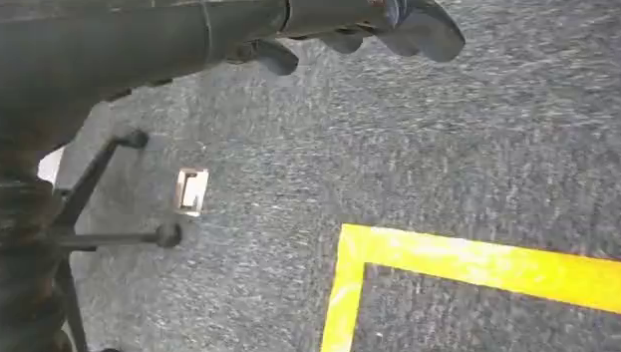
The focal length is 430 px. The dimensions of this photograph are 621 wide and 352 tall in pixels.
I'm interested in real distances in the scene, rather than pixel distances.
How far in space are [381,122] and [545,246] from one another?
345mm

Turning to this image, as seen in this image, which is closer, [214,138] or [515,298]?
[515,298]

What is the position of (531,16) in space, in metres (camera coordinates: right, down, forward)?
(0.334, -0.241, 0.614)

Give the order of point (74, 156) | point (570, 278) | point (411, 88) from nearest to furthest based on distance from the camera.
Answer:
point (570, 278) < point (411, 88) < point (74, 156)

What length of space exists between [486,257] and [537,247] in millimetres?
70

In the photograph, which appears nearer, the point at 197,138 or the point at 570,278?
the point at 570,278

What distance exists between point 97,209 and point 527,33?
1.377 metres

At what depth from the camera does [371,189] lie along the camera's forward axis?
738mm

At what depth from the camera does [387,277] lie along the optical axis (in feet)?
2.235

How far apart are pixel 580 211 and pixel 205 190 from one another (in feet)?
2.708

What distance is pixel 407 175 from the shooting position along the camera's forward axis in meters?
0.694

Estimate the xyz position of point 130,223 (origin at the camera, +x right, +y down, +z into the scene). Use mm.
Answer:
(-526, 142, 1309)

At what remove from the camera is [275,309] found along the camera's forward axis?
840 millimetres

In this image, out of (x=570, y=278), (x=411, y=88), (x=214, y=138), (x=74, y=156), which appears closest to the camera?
(x=570, y=278)

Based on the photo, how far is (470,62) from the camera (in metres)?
0.663

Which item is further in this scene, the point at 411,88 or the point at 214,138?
the point at 214,138

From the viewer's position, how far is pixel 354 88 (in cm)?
81.4

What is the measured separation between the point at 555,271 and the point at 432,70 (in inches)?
14.69

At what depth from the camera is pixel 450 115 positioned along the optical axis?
26.24 inches

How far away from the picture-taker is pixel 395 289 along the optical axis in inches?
26.27

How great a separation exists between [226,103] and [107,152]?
0.450m

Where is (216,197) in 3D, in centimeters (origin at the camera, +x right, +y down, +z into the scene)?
(-21.9, 5.3, 104.3)

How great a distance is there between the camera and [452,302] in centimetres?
59.8
